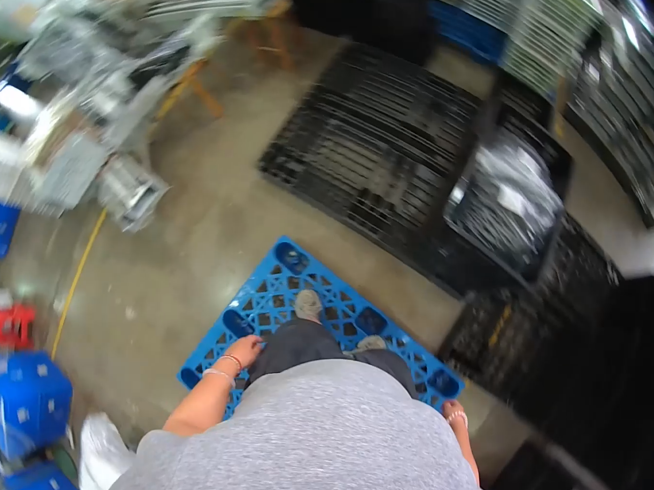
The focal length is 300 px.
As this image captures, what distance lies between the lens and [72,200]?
1.23 meters

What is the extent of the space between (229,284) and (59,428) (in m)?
2.16

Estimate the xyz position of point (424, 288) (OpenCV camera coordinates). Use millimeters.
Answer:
(460, 195, 1342)

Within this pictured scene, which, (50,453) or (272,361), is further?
(50,453)

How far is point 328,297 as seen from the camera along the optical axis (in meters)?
1.37

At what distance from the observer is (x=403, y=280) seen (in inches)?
54.89

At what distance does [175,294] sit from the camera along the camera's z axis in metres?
1.67

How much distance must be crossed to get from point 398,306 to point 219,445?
1292 millimetres

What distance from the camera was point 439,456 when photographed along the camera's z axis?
0.662 feet

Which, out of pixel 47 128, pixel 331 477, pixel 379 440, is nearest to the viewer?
pixel 331 477

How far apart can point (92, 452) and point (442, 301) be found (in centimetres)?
221.4

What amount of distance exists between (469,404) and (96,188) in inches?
92.07

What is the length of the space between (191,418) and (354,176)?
4.253 feet

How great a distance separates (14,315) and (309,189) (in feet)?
10.22

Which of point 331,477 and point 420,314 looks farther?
point 420,314

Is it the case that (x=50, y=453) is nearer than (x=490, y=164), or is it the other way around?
(x=490, y=164)

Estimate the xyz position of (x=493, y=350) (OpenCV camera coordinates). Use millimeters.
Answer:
(849, 482, 1243)

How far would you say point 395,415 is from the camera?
0.24 metres

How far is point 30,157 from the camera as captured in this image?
2.785 feet

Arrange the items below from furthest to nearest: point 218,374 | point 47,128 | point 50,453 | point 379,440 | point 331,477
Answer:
point 50,453
point 47,128
point 218,374
point 379,440
point 331,477

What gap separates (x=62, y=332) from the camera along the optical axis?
167.7 cm

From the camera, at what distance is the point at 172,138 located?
1.64 metres

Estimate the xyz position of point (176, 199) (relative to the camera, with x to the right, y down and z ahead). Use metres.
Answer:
(-0.892, -0.293, 1.622)
